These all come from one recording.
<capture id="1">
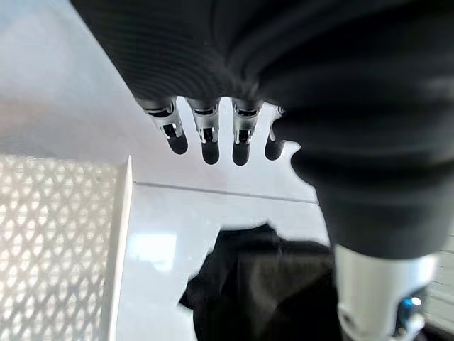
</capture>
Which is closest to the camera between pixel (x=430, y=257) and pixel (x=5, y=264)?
Pixel (x=430, y=257)

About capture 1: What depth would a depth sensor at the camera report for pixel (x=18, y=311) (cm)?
22.3 centimetres

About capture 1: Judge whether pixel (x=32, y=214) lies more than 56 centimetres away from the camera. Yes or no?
No

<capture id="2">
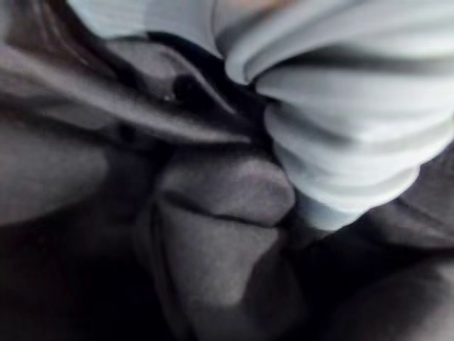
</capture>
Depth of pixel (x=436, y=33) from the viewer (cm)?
6.8 centimetres

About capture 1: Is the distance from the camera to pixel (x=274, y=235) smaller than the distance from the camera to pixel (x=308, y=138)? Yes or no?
No

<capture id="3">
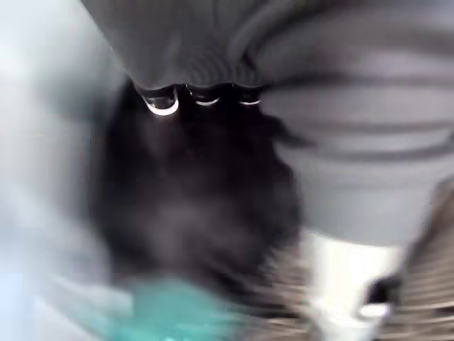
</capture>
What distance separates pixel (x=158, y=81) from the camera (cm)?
9.8 centimetres

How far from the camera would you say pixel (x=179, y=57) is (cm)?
8.7 centimetres

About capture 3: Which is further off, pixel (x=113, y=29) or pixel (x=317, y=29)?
Pixel (x=113, y=29)

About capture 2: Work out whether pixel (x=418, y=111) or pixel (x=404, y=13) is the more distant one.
Pixel (x=418, y=111)

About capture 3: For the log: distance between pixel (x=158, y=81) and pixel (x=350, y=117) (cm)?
8.1 centimetres

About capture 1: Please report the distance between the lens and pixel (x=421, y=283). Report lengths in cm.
7.8 centimetres

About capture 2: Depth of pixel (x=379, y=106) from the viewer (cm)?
8.6 centimetres

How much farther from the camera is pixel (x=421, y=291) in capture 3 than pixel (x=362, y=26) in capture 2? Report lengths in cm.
4.9 centimetres

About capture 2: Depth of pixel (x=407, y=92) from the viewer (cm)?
8.1 centimetres

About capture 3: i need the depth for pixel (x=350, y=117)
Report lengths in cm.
5.1 centimetres

